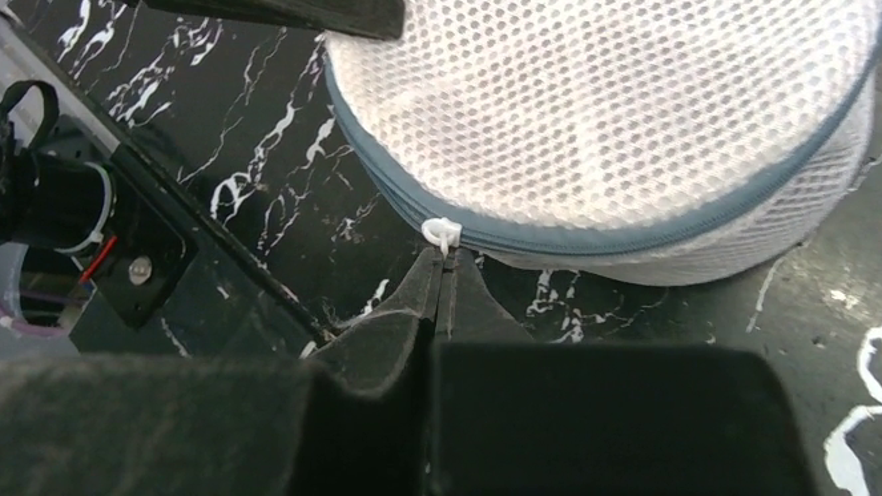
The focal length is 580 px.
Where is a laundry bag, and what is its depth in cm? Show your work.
Position in the image: (604, 121)
Opposite edges: (329, 77), (872, 77)
Size in pixels = 872 - 329 = 543 px
True size ≈ 14.2 cm
Distance = focal length × true size / size in pixels = 580 × 14.2 / 543 = 15.2 cm
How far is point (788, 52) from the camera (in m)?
0.14
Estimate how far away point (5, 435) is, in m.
0.03
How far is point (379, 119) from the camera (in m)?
0.16
